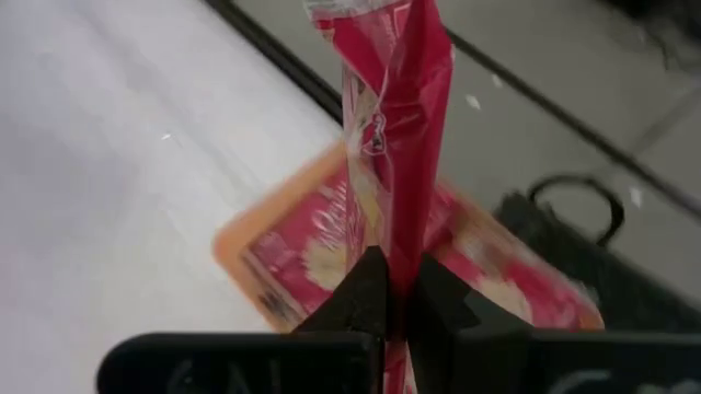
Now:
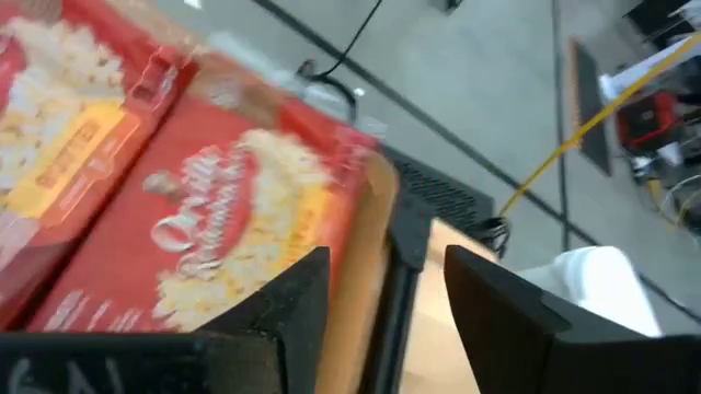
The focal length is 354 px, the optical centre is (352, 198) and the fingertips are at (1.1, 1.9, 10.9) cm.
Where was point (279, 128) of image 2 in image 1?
[503, 278]
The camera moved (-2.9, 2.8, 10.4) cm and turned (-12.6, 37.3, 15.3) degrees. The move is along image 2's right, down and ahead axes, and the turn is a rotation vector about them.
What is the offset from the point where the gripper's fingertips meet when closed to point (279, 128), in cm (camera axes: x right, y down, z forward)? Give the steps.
Same point in image 1: (503, 278)
Lens distortion: small
With the camera's turn undone = (503, 278) rotated by (12.6, -37.3, -15.3) degrees = (268, 186)
Parallax in y = 186 - 128 = 58 px
Pixels from centre = 186 - 198 = -12 px
Depth = (focal length · move down - pixels from centre · move ahead) / parallax = (354 · 2.8 - (-12) · 10.4) / 58 = (991.2 - (-124.8)) / 58 = 1116 / 58 = 19.2 cm
Right of the camera = (x - centre x) · depth / focal length = (279 - 352) · 19.2 / 354 = -4.0 cm
Down from the camera = (y - centre y) · depth / focal length = (128 - 198) · 19.2 / 354 = -3.8 cm
From the fingertips = (right, down, depth) - fingertips = (-4.0, -3.8, 19.2) - (1.1, 1.9, 10.9) = (-5.1, -5.7, 8.3) cm
Between the fingers? no
